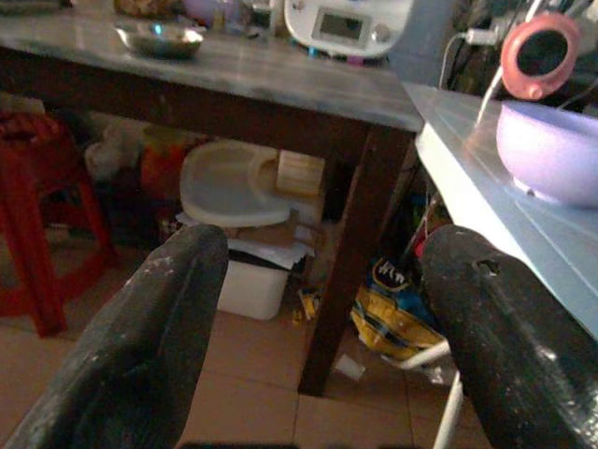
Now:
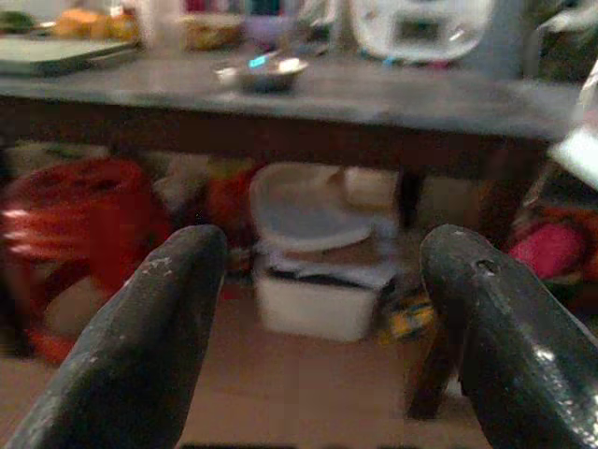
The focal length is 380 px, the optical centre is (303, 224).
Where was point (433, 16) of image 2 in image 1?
[355, 14]
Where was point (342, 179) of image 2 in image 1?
[277, 164]
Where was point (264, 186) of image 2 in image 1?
[197, 163]
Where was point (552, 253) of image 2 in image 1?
hidden
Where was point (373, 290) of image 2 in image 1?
[284, 270]
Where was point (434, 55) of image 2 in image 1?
[352, 51]
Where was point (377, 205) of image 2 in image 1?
[304, 192]
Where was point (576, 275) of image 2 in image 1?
hidden
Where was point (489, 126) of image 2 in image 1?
[359, 112]
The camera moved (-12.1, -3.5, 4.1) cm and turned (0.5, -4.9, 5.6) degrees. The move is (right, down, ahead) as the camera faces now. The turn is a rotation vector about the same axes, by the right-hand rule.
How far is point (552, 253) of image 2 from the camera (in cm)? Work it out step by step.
Same point in image 1: hidden, so can't triangulate
Depth by eye ≈ 88.5 cm
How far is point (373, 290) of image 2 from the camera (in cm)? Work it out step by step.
Same point in image 1: (284, 270)
Lens distortion: small
With the camera's turn undone = (284, 270) rotated by (-0.5, 4.9, -5.6) degrees = (321, 273)
Shift in x = 321 - 373 = -52 px
Pixels from centre = 321 - 303 = 18 px
Depth = (focal length · move right - pixels from centre · move ahead) / shift = (380 · (-12.1) - 18 · 4.1) / (-52) = (-4598 - 73.8) / (-52) = -4671.8 / (-52) = 89.8 cm
